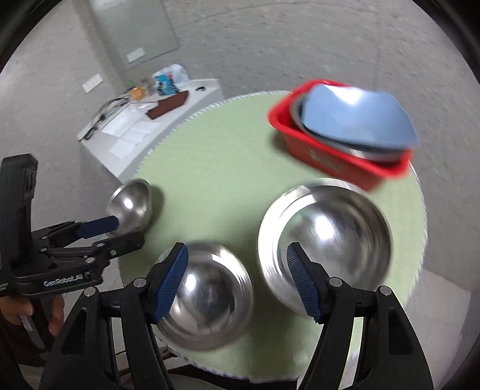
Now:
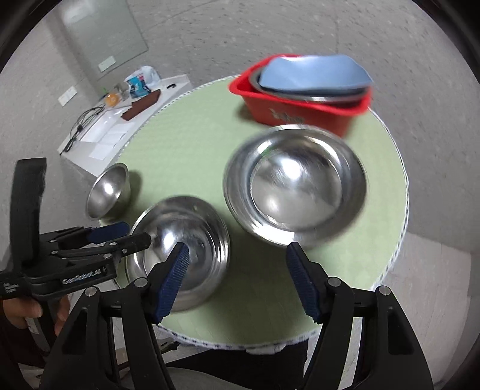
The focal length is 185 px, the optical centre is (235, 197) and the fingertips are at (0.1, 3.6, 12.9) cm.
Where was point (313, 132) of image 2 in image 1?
[352, 196]
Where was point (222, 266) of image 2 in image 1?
[242, 315]
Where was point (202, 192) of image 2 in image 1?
[228, 227]
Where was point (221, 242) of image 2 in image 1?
[244, 292]
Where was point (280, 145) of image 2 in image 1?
[316, 202]
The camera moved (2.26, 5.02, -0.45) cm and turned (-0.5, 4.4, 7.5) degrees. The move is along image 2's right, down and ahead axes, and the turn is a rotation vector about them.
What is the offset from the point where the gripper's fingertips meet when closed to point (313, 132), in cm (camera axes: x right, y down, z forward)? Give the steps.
Same point in image 1: (352, 196)
Lens distortion: too large to triangulate
Depth ~ 17.3 cm
Right of the camera ~ 8.1 cm
Down from the camera ~ -6.8 cm
Offset = (right, down, depth) - fingertips = (8.1, -6.8, 17.3) - (0.1, 3.6, 12.9) = (8.0, -10.4, 4.4) cm
Would the fingertips close on that exact spot? no
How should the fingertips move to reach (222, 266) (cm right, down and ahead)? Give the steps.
Same point in image 1: (242, 315)
Lens distortion: too large to triangulate
Depth ~ 16.4 cm
Right of the camera ~ -1.3 cm
Down from the camera ~ 6.4 cm
Offset = (right, down, depth) - fingertips = (-1.3, 6.4, 16.4) - (0.1, 3.6, 12.9) = (-1.4, 2.8, 3.5) cm
Would the fingertips close on that exact spot? no
